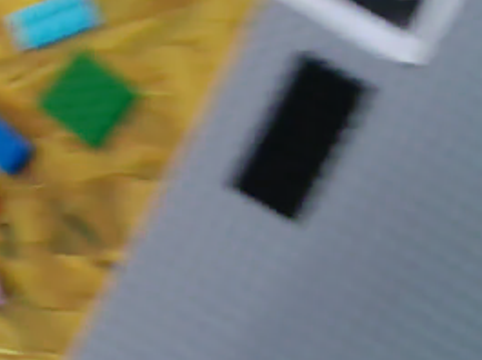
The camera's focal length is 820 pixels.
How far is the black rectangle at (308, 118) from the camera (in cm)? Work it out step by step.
Real size ≈ 6.2 cm
Opposite edges: (262, 202), (336, 70)
Size in the image = sqrt((336 - 262)^2 + (202 - 70)^2) = 151 px
Distance = focal length * real size / size in the image = 820 * 6.2 / 151 = 33.7 cm
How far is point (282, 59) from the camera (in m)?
0.338
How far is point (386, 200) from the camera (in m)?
0.340
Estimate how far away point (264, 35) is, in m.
0.338
